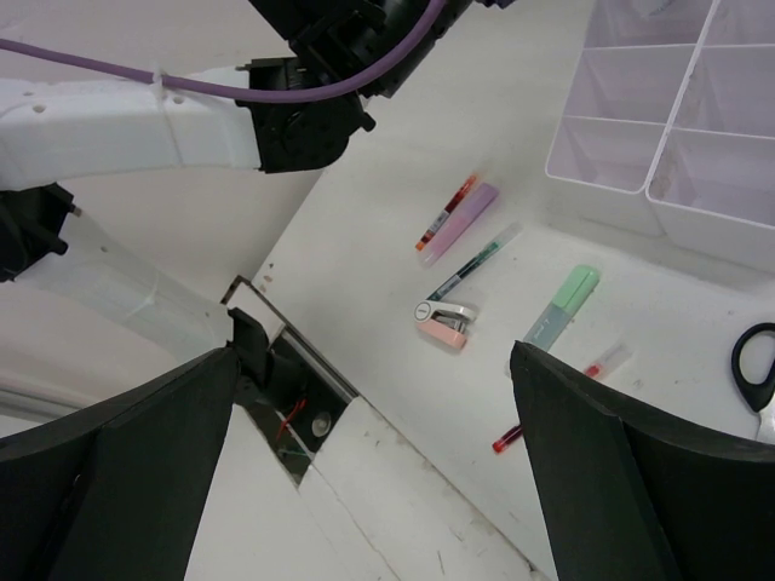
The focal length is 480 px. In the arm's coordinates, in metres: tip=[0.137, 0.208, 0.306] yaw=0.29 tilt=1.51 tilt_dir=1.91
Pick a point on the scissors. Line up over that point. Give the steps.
Scissors: pixel (757, 393)
Going straight down, the gripper lands at: (644, 507)
Offset right in the image ≈ 0.091 m
Offset up in the image ≈ 0.057 m
Image right, in the arm's axes = (cos(yaw), sin(yaw)) = (cos(0.29), sin(0.29)) = (0.958, 0.286)
Image up, in the arm's axes = (-sin(yaw), cos(yaw)) = (-0.286, 0.958)
Move = offset right × image right + offset up × image up = 0.091 × (0.958, 0.286) + 0.057 × (-0.286, 0.958) = (0.071, 0.081) m
Goal = tip + move = (0.137, 0.208) + (0.071, 0.081) = (0.208, 0.289) m
Length of the move = √(0.071² + 0.081²) = 0.108 m
Already lined up (within 0.02 m)? 0.108 ≥ 0.02, so no
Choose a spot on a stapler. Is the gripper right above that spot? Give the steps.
Stapler: pixel (445, 321)
Going straight down, the gripper lands at: (644, 507)
Offset right in the image ≈ -0.132 m
Offset up in the image ≈ 0.196 m
Image right, in the arm's axes = (cos(yaw), sin(yaw)) = (cos(0.29), sin(0.29)) = (0.958, 0.286)
Image up, in the arm's axes = (-sin(yaw), cos(yaw)) = (-0.286, 0.958)
Move = offset right × image right + offset up × image up = -0.132 × (0.958, 0.286) + 0.196 × (-0.286, 0.958) = (-0.183, 0.150) m
Goal = tip + move = (0.137, 0.208) + (-0.183, 0.150) = (-0.046, 0.358) m
Length of the move = √((-0.183)² + 0.150²) = 0.237 m
Lined up (within 0.02 m)? 0.237 ≥ 0.02, so no
